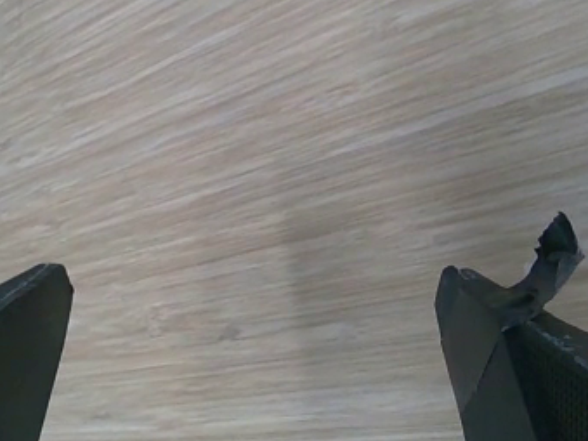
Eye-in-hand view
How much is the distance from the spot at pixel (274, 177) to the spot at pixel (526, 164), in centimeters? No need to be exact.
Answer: 8 cm
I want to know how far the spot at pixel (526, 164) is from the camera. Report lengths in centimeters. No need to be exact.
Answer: 19 cm
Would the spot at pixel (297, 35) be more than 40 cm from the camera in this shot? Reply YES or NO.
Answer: NO
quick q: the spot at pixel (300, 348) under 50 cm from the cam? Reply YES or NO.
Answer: YES
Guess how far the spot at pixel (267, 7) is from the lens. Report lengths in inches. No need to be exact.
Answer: 9 in
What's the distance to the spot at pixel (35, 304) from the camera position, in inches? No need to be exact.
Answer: 5 in
